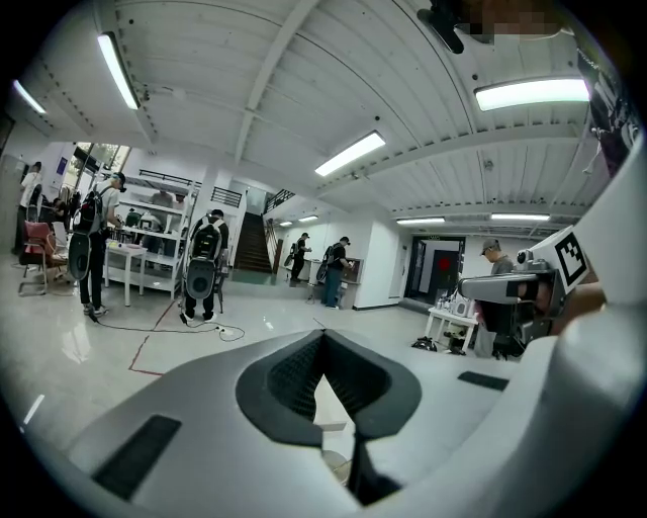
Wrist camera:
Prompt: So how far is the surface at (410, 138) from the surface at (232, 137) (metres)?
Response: 2.83

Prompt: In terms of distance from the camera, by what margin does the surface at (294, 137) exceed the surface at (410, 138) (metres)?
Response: 0.48

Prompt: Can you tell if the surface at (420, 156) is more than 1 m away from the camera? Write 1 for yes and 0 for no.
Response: 1

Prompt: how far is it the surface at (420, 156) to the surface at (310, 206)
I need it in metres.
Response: 3.78

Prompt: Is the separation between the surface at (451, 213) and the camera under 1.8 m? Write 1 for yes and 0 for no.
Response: 0

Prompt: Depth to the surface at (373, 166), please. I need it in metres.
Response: 2.31

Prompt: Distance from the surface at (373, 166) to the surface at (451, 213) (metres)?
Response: 2.23

